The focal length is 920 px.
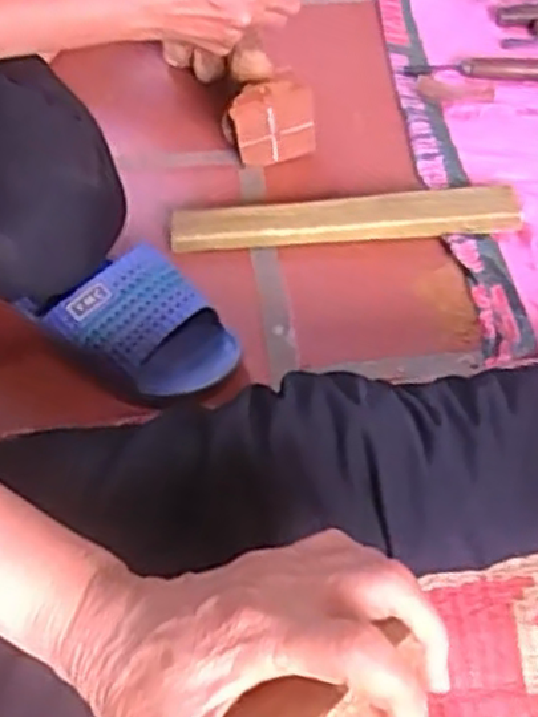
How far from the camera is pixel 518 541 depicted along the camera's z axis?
1.699ft

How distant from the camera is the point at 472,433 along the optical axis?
50.9 cm

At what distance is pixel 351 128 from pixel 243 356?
0.266 meters

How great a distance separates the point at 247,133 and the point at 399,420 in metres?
0.342

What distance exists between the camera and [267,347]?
2.251ft

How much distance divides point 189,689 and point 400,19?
75.4 cm

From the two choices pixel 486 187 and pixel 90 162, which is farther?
pixel 486 187

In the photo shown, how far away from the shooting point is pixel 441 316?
2.259 ft

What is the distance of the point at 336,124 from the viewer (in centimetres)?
81.7

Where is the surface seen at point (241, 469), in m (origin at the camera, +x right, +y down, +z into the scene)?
(-0.013, 0.054, 0.473)

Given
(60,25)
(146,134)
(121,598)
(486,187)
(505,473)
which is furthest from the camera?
(146,134)

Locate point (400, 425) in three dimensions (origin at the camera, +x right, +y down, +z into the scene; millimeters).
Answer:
(70, 35, 491)

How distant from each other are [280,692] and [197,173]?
0.533 m

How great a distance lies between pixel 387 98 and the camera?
2.780ft

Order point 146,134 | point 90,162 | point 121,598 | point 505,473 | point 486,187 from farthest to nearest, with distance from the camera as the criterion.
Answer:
point 146,134 > point 486,187 > point 90,162 > point 505,473 > point 121,598

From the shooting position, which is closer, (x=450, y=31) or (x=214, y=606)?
(x=214, y=606)

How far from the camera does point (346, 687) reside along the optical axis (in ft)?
1.098

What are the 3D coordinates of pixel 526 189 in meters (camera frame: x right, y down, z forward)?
(0.222, -0.146, 0.765)

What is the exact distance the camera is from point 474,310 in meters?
0.686

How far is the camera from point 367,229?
0.732 metres

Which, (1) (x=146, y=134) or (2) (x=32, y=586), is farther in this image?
(1) (x=146, y=134)

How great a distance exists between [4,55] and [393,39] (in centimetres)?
40.8

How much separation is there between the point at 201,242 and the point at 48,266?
0.182m
